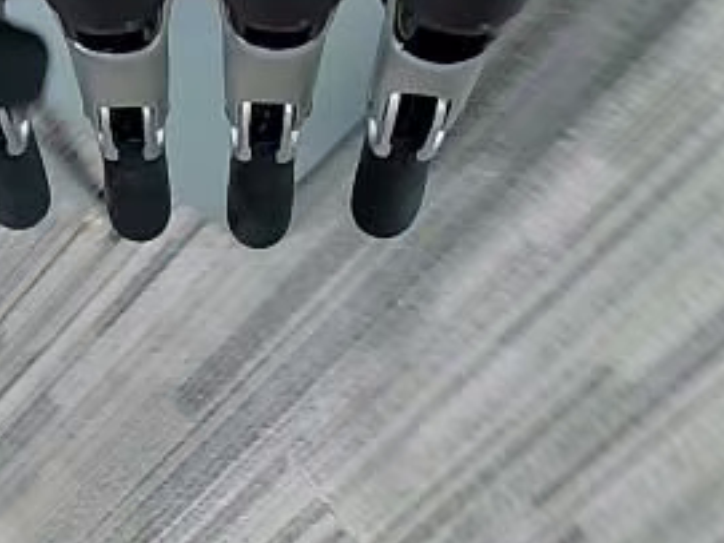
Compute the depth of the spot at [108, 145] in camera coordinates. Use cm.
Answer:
17.0 centimeters, roughly.
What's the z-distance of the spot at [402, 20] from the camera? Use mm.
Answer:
About 142 millimeters from the camera.
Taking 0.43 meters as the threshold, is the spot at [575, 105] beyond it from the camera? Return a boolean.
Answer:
True
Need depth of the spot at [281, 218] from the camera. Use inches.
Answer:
I'd say 8.7 inches.
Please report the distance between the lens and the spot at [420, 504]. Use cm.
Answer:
Its depth is about 64.1 centimeters.
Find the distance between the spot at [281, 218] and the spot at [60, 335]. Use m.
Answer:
Straight line: 0.619 meters.
